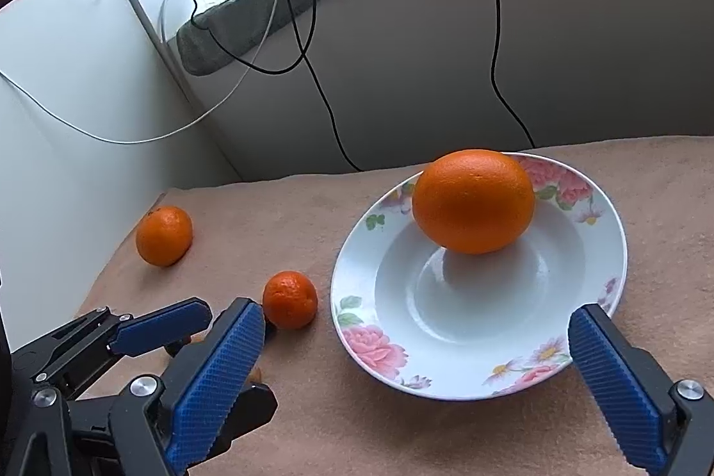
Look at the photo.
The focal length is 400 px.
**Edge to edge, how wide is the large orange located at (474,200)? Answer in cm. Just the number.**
8

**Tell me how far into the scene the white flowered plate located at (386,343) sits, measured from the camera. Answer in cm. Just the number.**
21

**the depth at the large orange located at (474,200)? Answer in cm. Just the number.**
22

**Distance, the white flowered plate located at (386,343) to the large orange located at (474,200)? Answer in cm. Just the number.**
10

